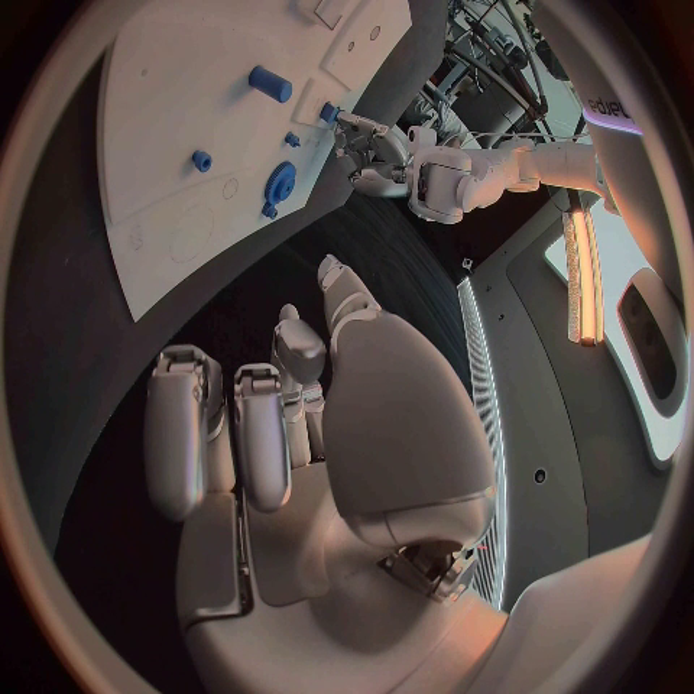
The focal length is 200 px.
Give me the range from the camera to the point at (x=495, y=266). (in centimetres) 218.7
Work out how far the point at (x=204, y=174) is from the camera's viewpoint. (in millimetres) 122
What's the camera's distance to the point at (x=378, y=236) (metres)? 1.676
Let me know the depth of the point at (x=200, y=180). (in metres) 0.122
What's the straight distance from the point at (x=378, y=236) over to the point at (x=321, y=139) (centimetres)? 155.5
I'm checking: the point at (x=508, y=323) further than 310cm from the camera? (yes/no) No
